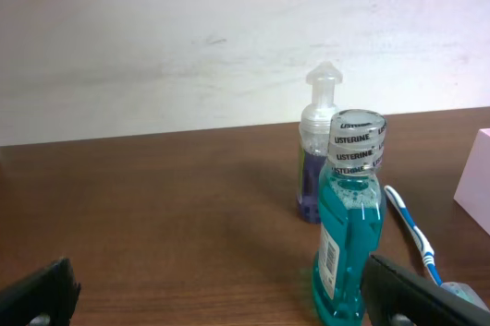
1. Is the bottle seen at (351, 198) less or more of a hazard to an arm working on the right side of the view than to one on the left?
more
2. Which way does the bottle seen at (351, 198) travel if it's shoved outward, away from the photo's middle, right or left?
right
